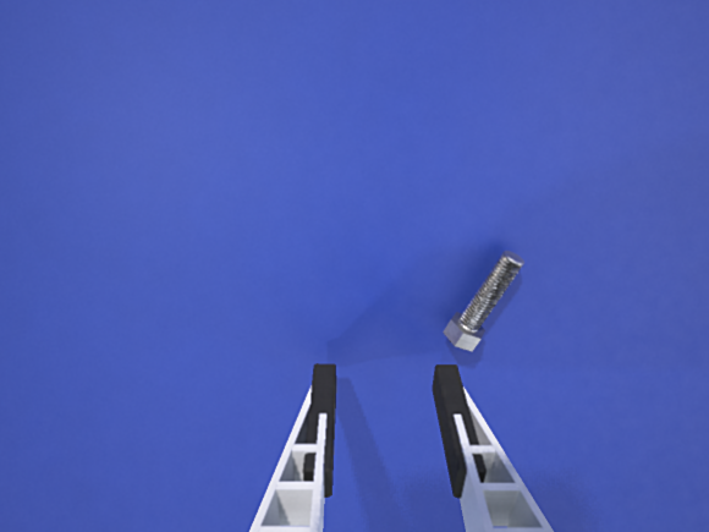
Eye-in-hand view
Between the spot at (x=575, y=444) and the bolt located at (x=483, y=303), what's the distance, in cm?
8.1cm
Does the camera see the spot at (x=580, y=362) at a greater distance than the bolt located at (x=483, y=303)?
Yes
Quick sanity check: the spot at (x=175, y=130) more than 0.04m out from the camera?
Yes
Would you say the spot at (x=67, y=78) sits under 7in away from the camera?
Yes
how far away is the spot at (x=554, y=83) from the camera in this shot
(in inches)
3.8in
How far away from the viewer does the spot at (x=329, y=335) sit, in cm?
13.4cm
